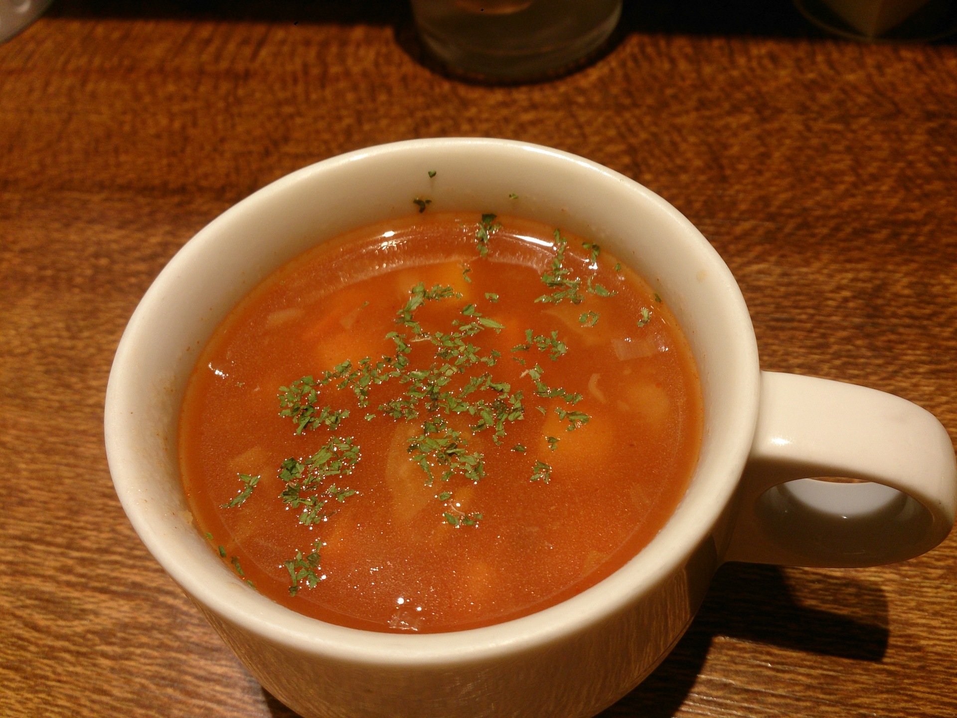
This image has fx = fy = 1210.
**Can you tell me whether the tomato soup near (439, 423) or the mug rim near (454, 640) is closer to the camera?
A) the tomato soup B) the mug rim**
B)

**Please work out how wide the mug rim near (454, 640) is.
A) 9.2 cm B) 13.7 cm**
A)

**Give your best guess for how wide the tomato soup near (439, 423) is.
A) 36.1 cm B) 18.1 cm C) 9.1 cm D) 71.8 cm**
C)

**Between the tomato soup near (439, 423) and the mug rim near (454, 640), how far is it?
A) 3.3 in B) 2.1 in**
B)

